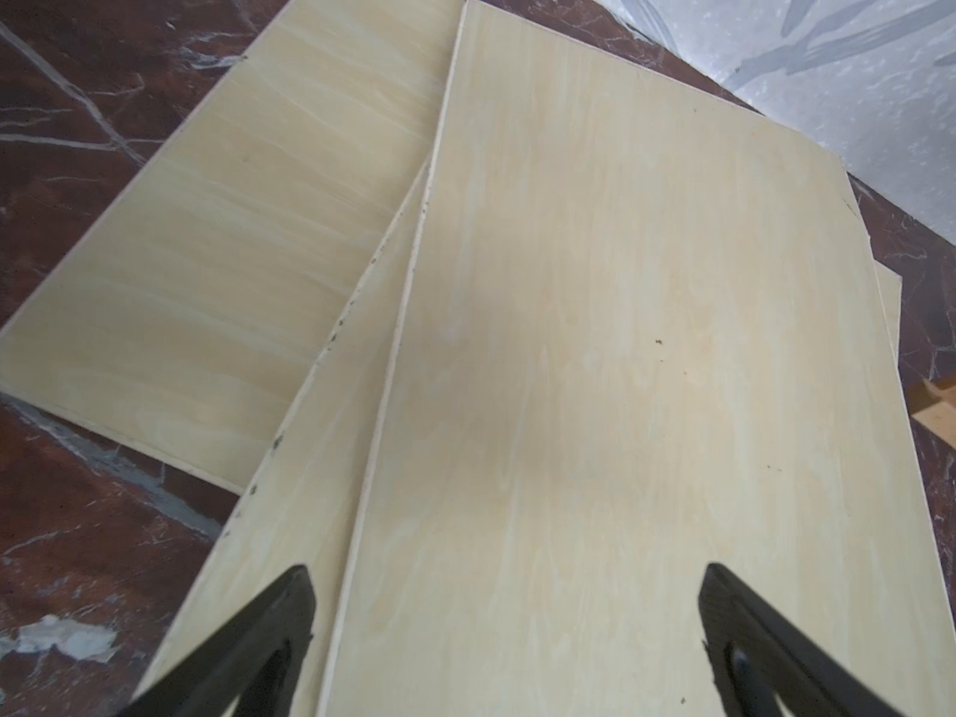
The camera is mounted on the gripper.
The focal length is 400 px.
1. Would a move to the left bring the gripper in line with the board at pixel (646, 415)? Write 1 for yes and 0 for no.
0
2. How far should the end effector advance along its axis to be level with the board at pixel (646, 415)? Round it.
11cm
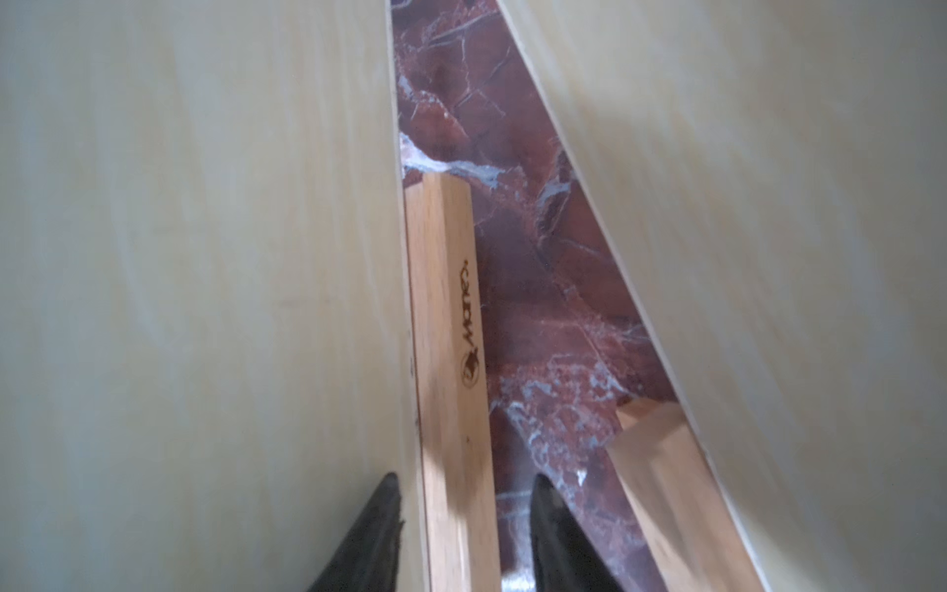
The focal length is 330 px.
3. Would a move to the left bring the gripper in line with the thin plywood board at pixel (718, 208)? Write 1 for yes and 0 for no.
0
4. How far should the end effector advance along its axis to be level with the narrow wooden strip at pixel (442, 255)? Round it.
3cm
